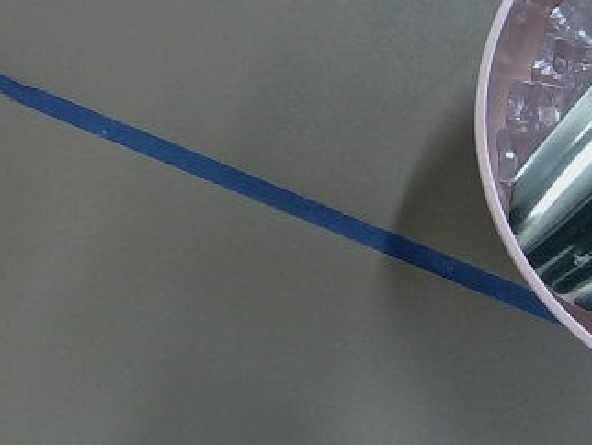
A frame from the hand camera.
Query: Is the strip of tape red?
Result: No, the strip is blue.
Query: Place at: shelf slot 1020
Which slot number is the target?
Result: Slot 1020
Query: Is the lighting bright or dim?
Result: The lighting is fairly dim, with a soft shadow on the surface.
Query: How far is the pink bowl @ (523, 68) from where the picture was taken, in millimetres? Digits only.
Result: 348
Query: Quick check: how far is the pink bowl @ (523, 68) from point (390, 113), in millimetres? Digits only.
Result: 71
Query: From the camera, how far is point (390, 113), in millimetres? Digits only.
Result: 397
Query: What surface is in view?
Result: A plain grey-brown surface
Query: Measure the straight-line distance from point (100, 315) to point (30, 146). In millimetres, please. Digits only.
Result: 87
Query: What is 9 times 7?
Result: 63
